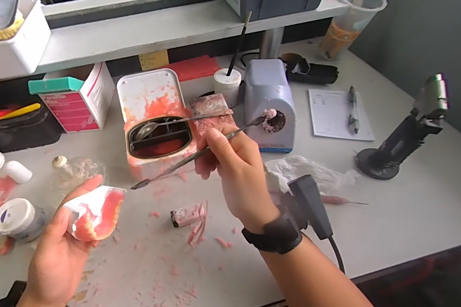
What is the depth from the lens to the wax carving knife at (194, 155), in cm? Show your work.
Edge pixels: (132, 189), (266, 117)
Actual size across the line of sight ≈ 17.5 cm
Apparent size = √((266 − 132)² + (189 − 117)²) = 152 px
Focal length ≈ 230 px
Depth = focal length × actual size ÷ apparent size = 230 × 17.5 ÷ 152 = 26.5 cm
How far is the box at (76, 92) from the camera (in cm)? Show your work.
Edge pixels: (27, 87), (115, 87)
Actual size across the line of sight ≈ 18.7 cm
Apparent size = 115 − 27 = 88 px
Depth = focal length × actual size ÷ apparent size = 230 × 18.7 ÷ 88 = 48.9 cm
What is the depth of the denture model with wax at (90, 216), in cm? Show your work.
Edge pixels: (62, 206), (121, 206)
Actual size across the line of sight ≈ 7.0 cm
Apparent size = 121 − 62 = 59 px
Depth = focal length × actual size ÷ apparent size = 230 × 7.0 ÷ 59 = 27.3 cm
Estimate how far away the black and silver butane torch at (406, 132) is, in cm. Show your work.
Edge pixels: (444, 79), (359, 170)
Actual size across the line of sight ≈ 18.2 cm
Apparent size = √((444 − 359)² + (170 − 79)²) = 125 px
Depth = focal length × actual size ÷ apparent size = 230 × 18.2 ÷ 125 = 33.5 cm
